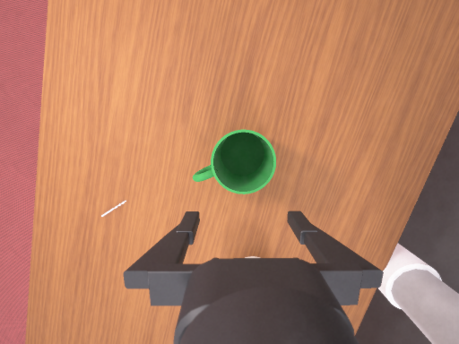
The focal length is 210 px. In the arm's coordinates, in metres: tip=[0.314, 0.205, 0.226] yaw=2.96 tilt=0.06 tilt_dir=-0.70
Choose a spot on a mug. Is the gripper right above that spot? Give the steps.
Mug: pixel (240, 162)
Where the gripper would land: (241, 171)
Error right in the image ≈ -0.003 m
Error up in the image ≈ 0.014 m
Image right, in the arm's axes = (cos(yaw), sin(yaw)) = (cos(2.96), sin(2.96)) = (-0.984, 0.181)
Image up, in the arm's axes = (-sin(yaw), cos(yaw)) = (-0.181, -0.984)
Move = error right * image right + error up * image up = -0.003 * (-0.984, 0.181) + 0.014 * (-0.181, -0.984) = (0.000, -0.014) m
Target = tip + move = (0.314, 0.205) + (0.000, -0.014) = (0.314, 0.191) m
Distance to move = sqrt(0.000^2 + (-0.014)^2) = 0.014 m
Lined up (within 0.02 m)? 0.014 < 0.02, so yes
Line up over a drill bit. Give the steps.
Drill bit: pixel (113, 209)
Where the gripper would land: (241, 171)
Error right in the image ≈ -0.224 m
Error up in the image ≈ -0.072 m
Image right, in the arm's axes = (cos(yaw), sin(yaw)) = (cos(2.96), sin(2.96)) = (-0.984, 0.181)
Image up, in the arm's axes = (-sin(yaw), cos(yaw)) = (-0.181, -0.984)
Move = error right * image right + error up * image up = -0.224 * (-0.984, 0.181) + (-0.072) * (-0.181, -0.984) = (0.233, 0.030) m
Target = tip + move = (0.314, 0.205) + (0.233, 0.030) = (0.547, 0.235) m
Distance to move = sqrt(0.233^2 + 0.030^2) = 0.235 m
Lined up to begin with (within 0.02 m)? 0.235 >= 0.02, so no
